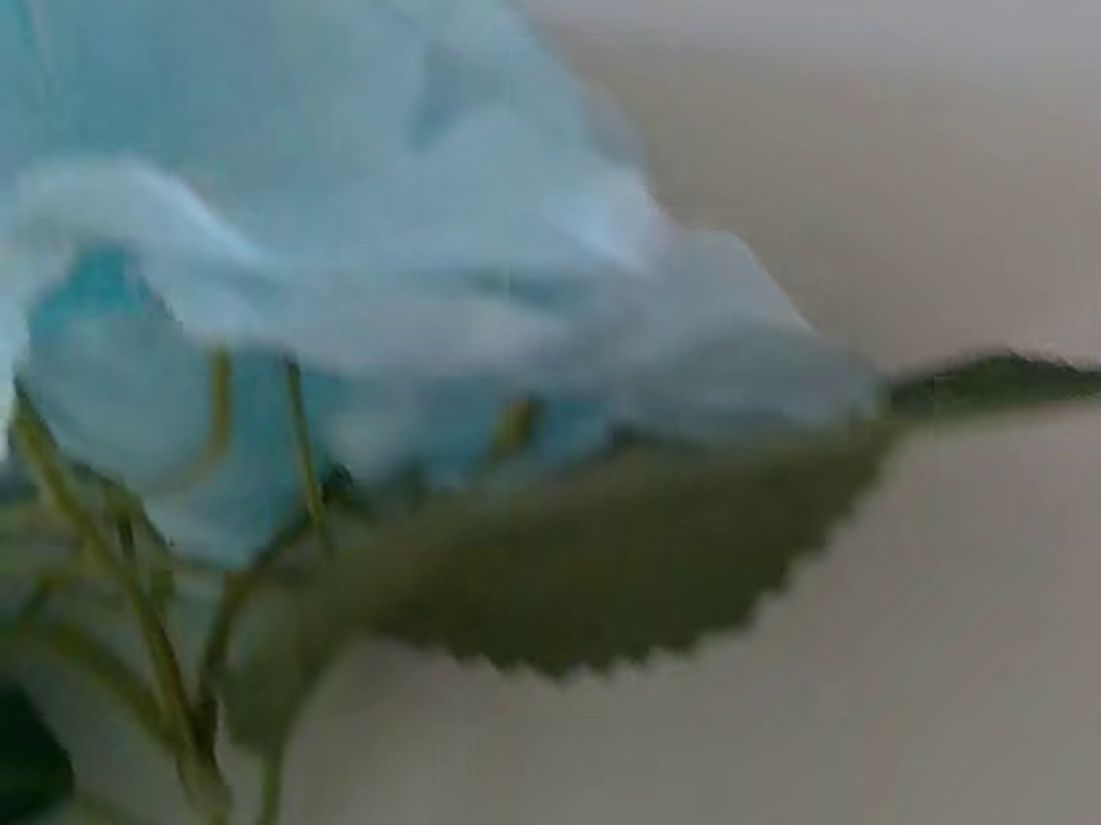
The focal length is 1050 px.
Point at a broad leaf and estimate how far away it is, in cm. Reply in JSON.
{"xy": [704, 537], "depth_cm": 14.0}
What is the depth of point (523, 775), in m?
0.142
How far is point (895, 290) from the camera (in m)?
0.137
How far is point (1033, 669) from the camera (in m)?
0.135
